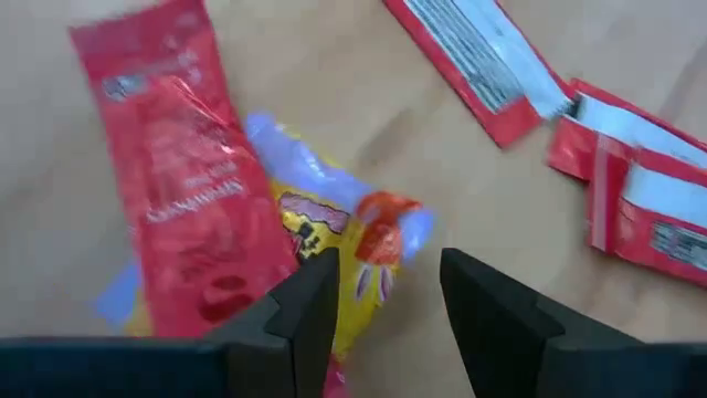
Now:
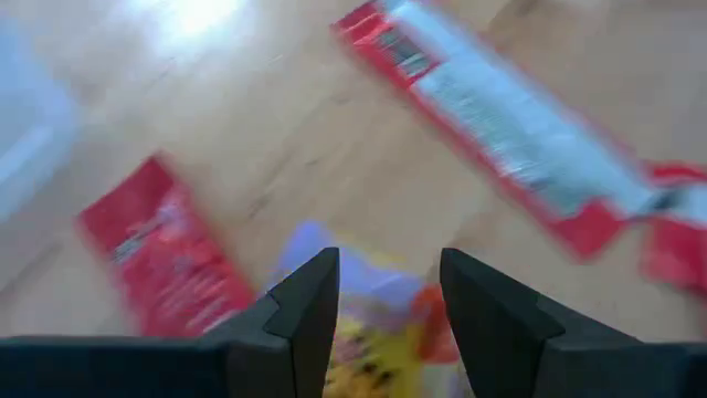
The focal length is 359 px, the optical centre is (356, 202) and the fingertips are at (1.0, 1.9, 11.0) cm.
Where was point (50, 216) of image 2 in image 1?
out of view
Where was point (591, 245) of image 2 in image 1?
[512, 139]
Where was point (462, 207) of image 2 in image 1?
[403, 94]
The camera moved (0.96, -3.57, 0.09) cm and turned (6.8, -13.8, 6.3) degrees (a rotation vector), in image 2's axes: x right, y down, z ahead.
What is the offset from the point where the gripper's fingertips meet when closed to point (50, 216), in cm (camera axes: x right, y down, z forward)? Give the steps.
In image 1: out of view, so can't triangulate
Depth by eye ≈ 16.0 cm
Right of the camera ≈ -13.9 cm
Down from the camera ≈ 0.6 cm
From the fingertips = (right, down, depth) - fingertips = (-13.9, 0.6, 16.0) - (1.0, 1.9, 11.0) = (-14.9, -1.3, 5.0) cm
If I closed now, would that point be between the fingertips? no
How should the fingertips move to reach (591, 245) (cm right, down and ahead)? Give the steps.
In image 1: (512, 139)
Lens distortion: small
With the camera's turn undone = (512, 139) rotated by (-6.8, 13.8, -6.3) degrees = (618, 152)
Disparity in y = 152 - 245 = -93 px
Pixels from centre = 152 - 202 = -50 px
Depth = (focal length * move down - pixels from centre * move ahead) / disparity = (359 * (-3.57) - (-50) * 0.09) / (-93) = (-1281.63 - (-4.5)) / (-93) = -1277.13 / (-93) = 13.7 cm
Right of the camera = (x - centre x) * depth / focal length = (591 - 356) * 13.7 / 359 = 9.0 cm
Down from the camera = (y - centre y) * depth / focal length = (245 - 202) * 13.7 / 359 = 1.6 cm
From the fingertips = (right, down, depth) - fingertips = (9.0, 1.6, 13.7) - (1.0, 1.9, 11.0) = (8.0, -0.3, 2.7) cm
If I closed now, would that point be between the fingertips? no
